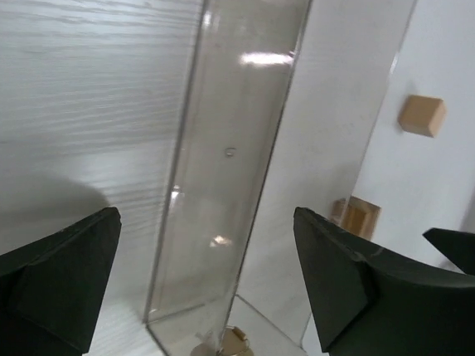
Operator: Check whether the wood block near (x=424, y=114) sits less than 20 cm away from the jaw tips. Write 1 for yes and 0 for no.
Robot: 0
